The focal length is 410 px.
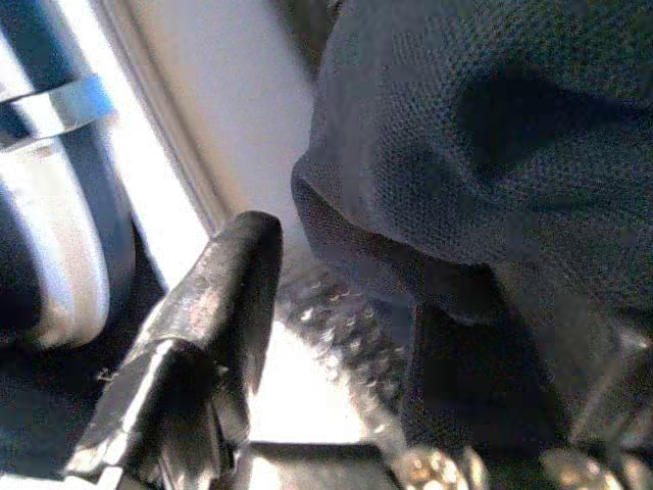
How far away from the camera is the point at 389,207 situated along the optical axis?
63 millimetres

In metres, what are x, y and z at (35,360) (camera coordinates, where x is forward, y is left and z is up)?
(0.272, 0.193, -0.080)

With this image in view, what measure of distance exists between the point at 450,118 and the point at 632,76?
0.020 m

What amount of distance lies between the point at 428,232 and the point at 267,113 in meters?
0.151

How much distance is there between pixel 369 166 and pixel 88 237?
0.628 feet

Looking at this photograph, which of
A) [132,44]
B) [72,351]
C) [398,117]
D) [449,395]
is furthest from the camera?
[72,351]

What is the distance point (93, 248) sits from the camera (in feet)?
0.693

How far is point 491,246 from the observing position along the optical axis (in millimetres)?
61

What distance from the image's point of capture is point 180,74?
17.3 cm

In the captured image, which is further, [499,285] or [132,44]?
[132,44]

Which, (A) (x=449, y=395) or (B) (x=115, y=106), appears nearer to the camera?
(A) (x=449, y=395)

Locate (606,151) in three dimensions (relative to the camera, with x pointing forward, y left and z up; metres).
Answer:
(0.049, -0.033, 0.011)

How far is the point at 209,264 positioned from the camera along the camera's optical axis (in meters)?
0.065

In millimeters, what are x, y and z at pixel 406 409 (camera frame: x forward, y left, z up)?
(90, -17, -37)

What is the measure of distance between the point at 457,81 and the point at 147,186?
0.555 ft

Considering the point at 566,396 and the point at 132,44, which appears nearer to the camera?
the point at 566,396

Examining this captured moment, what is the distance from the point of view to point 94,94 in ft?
0.542

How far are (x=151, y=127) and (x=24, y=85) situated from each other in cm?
5.0

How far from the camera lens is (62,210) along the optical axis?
0.193 m

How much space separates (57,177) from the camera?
0.184 meters

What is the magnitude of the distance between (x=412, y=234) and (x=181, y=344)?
3.8cm

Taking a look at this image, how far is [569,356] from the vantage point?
6.8cm

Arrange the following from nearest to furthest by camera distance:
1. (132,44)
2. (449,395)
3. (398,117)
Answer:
(398,117), (449,395), (132,44)
